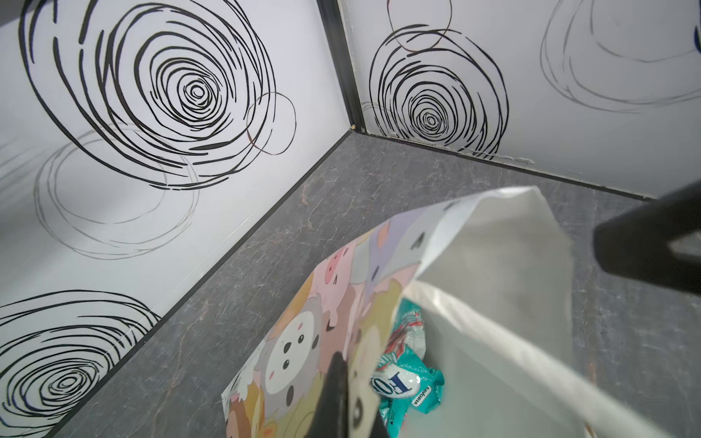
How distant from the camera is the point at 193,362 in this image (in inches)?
15.18

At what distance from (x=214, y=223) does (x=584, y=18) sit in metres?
0.649

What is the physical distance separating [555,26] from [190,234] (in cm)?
65.7

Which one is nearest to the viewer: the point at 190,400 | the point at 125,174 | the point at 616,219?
the point at 616,219

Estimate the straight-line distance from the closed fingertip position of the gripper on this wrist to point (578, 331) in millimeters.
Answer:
321

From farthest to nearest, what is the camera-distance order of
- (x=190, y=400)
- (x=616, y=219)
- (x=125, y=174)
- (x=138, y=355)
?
(x=138, y=355) → (x=125, y=174) → (x=190, y=400) → (x=616, y=219)

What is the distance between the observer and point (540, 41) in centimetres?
34.1

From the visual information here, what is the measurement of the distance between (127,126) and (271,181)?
25.6 cm

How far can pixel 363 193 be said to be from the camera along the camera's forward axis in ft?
1.642

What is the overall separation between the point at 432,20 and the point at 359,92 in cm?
24.4

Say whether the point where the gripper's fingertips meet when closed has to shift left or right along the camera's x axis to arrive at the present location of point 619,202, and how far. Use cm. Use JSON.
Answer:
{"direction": "right", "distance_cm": 38.1}

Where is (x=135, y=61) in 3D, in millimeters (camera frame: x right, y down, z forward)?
(-300, -212, 345)

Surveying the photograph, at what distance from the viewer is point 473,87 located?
439mm

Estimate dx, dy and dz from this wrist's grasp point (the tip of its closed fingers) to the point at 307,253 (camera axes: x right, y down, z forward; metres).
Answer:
(-0.074, 0.005, 0.355)

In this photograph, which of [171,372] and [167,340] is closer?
[171,372]

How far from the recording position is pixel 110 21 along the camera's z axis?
315 mm

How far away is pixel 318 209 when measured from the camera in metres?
0.509

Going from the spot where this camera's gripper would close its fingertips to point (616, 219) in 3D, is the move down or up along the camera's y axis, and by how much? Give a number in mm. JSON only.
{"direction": "up", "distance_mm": 51}

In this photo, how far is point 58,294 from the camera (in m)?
0.373

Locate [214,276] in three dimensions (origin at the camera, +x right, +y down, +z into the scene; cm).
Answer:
(-26.2, 10.0, 48.0)

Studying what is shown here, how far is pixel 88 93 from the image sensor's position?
325mm

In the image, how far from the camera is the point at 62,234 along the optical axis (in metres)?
0.354

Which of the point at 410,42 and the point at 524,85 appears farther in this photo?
the point at 410,42

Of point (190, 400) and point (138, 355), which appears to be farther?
point (138, 355)

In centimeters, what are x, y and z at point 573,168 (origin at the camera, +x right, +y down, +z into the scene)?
(38.7, -8.6, 42.1)

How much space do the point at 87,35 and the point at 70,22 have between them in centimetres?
1.5

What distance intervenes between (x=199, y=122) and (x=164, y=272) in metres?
0.272
